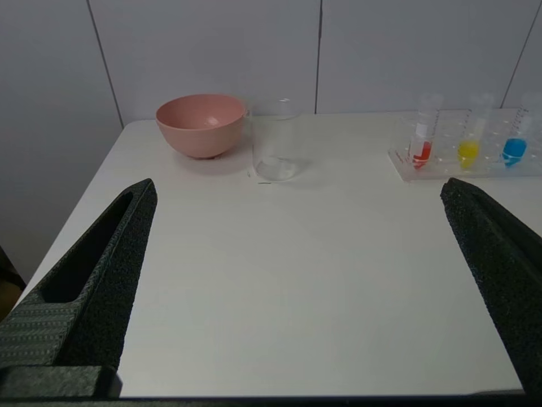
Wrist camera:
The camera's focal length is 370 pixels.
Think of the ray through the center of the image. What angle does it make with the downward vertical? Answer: Approx. 50°.
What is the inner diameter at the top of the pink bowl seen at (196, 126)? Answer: Approx. 14 centimetres.
